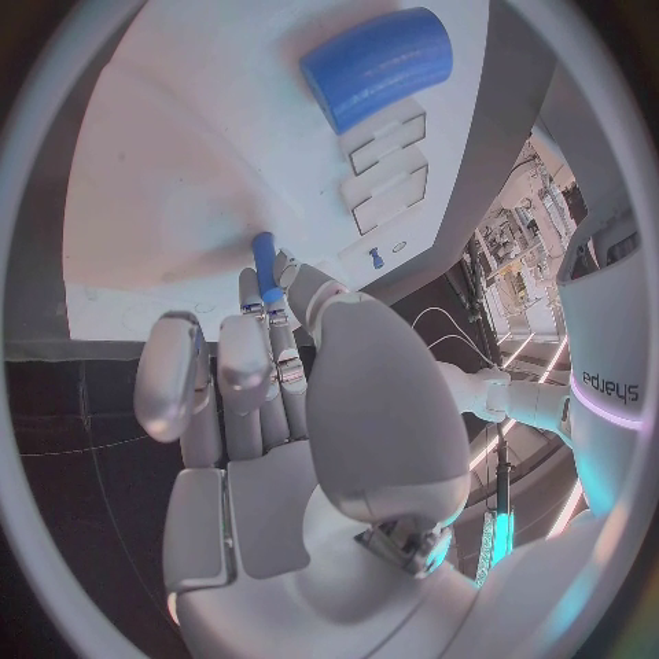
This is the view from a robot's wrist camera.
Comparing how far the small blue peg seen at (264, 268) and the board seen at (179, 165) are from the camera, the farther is the small blue peg.
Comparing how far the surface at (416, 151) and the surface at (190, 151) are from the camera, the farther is the surface at (416, 151).
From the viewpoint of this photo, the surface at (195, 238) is 10.8 centimetres away.
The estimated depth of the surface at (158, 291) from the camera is 12.8 centimetres.
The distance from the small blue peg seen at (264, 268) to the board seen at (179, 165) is 7.5 centimetres.
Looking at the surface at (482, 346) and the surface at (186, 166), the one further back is the surface at (482, 346).
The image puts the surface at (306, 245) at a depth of 17.5 centimetres.
